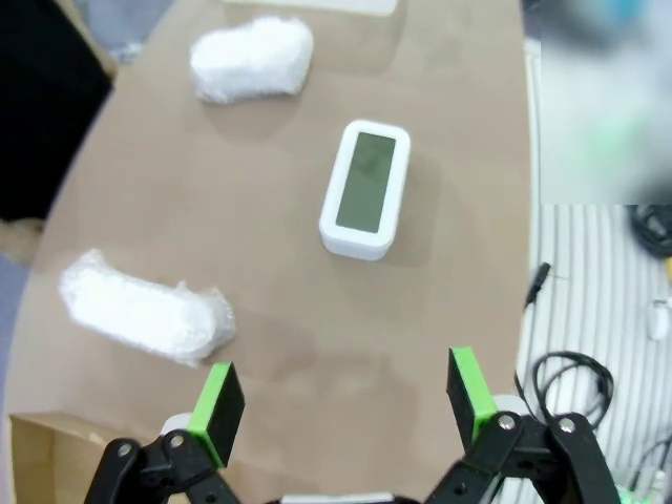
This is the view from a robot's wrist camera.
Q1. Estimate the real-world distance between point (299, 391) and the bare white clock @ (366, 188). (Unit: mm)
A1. That's roughly 205 millimeters.

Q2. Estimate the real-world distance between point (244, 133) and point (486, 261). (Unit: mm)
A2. That's roughly 315 millimeters.

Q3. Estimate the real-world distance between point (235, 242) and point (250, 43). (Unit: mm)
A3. That's roughly 238 millimeters.

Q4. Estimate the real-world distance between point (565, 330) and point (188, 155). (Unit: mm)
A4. That's roughly 570 millimeters.

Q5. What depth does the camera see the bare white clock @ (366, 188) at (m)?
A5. Close to 0.360 meters.

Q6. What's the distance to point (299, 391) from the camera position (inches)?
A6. Estimated at 13.8 inches.

